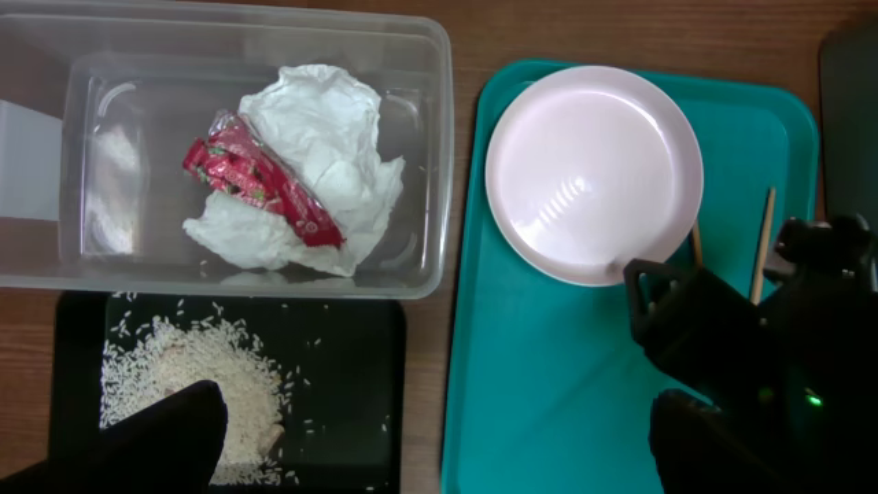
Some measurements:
Operator: fingers to the red wrapper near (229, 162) how far
(Unit: cm)
Robot: 31.5 centimetres
Operator: Would a 30 centimetres advance of the TCP along its approach vector fall short of the black tray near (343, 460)?
Robot: no
Operator: Is the target, the plate near (596, 172), left or right of where the fingers are?
Robot: right
Operator: Along the gripper's forward direction, how far do the fingertips have left to the plate near (596, 172)? (Unit: cm)
Robot: 31.2 centimetres
Operator: lateral delta fingertips to the black tray
(Unit: cm)
Robot: 8.3 centimetres left
Operator: In camera terms, does the TCP go up or down to point at the black tray?
Robot: down
